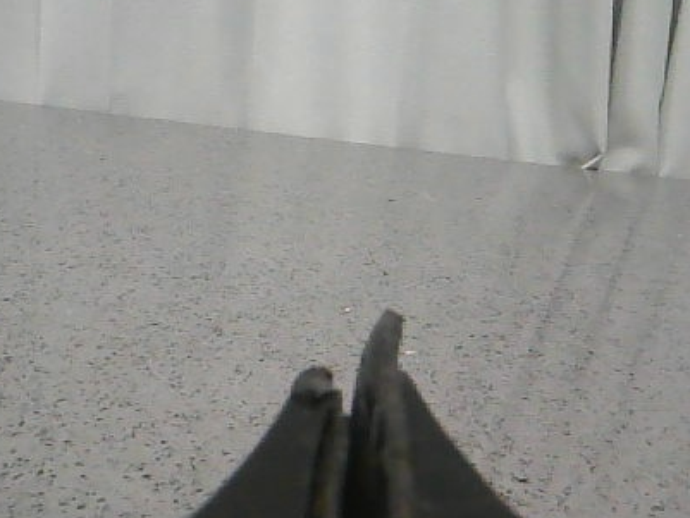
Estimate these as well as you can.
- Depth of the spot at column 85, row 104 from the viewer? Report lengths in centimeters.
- 76.9cm
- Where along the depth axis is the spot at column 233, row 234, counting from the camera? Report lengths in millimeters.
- 511mm
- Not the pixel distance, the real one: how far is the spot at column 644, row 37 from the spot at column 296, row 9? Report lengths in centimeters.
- 31.7cm
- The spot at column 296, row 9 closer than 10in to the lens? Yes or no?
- no
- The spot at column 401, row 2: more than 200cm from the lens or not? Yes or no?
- no
